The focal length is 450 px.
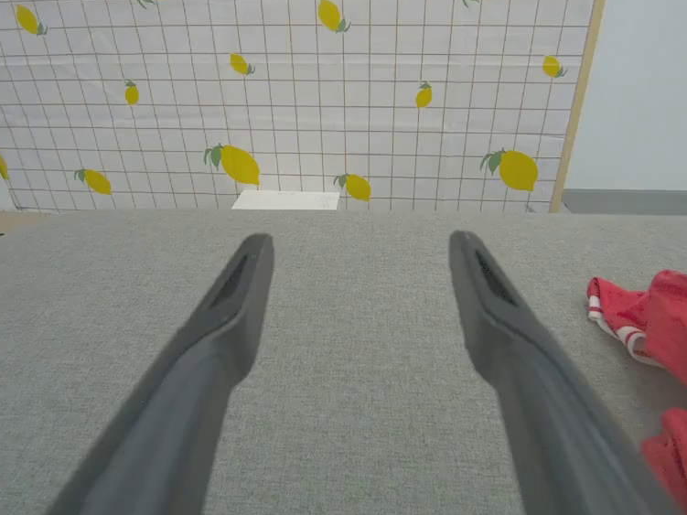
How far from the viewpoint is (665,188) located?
109.3 centimetres

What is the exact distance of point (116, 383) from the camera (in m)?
0.26

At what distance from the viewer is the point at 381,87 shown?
2.733 feet

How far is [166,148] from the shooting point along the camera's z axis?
0.93m

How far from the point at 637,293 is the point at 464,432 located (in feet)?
0.53

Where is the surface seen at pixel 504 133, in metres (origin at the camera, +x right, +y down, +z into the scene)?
(0.319, -0.248, 0.865)

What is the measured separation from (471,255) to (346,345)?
0.19 metres

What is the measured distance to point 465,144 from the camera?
2.908 feet

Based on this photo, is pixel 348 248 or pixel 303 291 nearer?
pixel 303 291

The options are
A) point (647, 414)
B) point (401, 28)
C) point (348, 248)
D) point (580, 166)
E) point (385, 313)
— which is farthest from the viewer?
point (580, 166)

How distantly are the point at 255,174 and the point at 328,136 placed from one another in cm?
18.4

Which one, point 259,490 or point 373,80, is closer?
point 259,490

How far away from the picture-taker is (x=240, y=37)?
79.6 centimetres

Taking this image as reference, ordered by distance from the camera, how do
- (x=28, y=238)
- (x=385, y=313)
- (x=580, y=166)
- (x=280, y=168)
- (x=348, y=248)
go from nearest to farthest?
(x=385, y=313)
(x=348, y=248)
(x=28, y=238)
(x=280, y=168)
(x=580, y=166)

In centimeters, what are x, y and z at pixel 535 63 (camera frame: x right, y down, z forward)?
(35.5, -35.9, 78.9)

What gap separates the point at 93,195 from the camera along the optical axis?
101.4 centimetres

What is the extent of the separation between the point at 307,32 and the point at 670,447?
797 millimetres

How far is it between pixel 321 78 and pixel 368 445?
0.75m

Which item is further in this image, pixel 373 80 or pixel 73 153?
pixel 73 153

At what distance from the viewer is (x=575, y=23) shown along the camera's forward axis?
2.453 feet

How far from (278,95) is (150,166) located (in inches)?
13.29

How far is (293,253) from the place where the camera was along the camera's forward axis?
0.37 m

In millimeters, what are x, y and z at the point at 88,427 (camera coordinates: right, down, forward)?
(-133, 89, 236)
